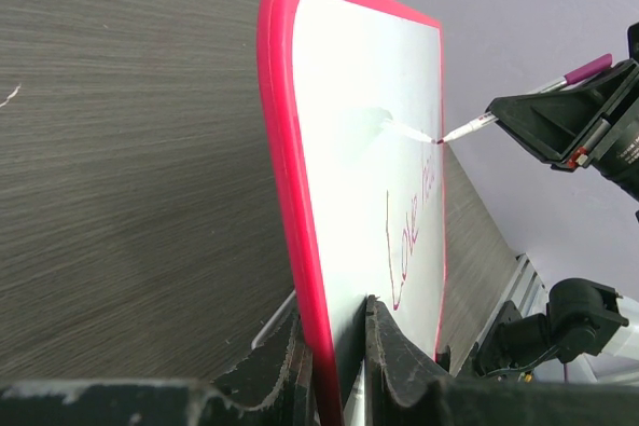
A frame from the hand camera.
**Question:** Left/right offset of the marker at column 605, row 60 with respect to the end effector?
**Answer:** right by 24.1 cm

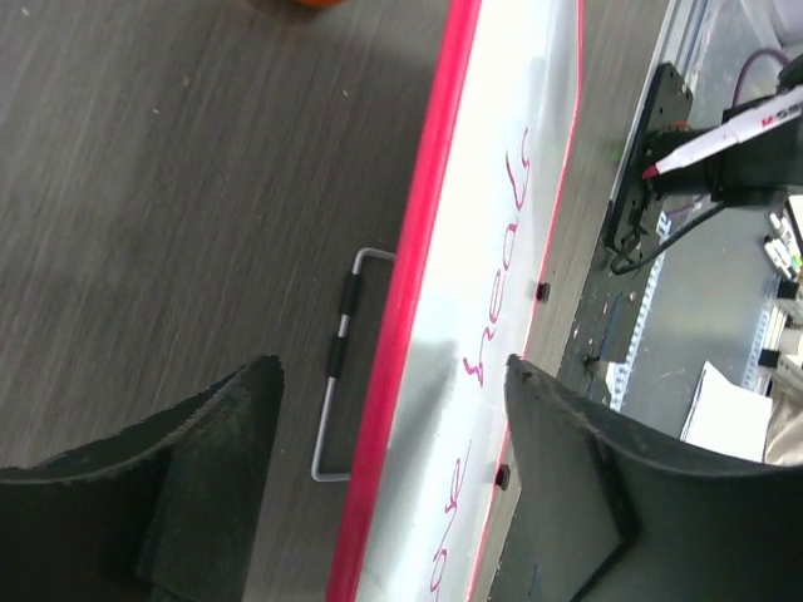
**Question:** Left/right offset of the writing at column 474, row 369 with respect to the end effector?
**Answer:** right by 3.1 cm

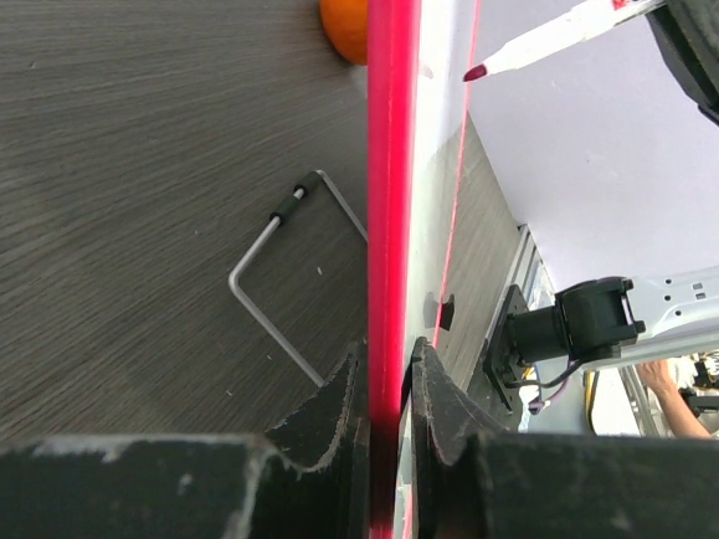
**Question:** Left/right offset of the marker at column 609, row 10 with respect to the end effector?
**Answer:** right by 6.2 cm

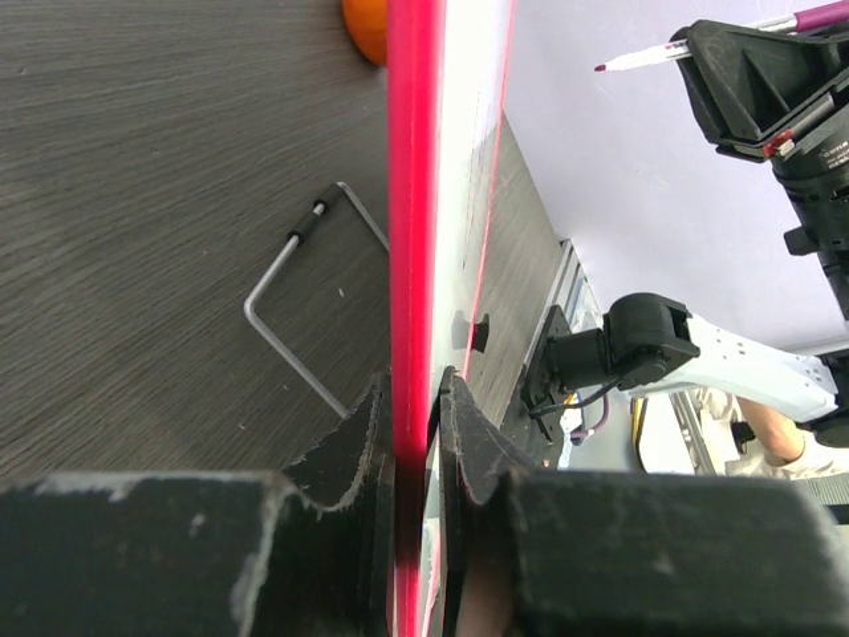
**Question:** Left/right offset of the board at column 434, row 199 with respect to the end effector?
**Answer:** right by 0.4 cm

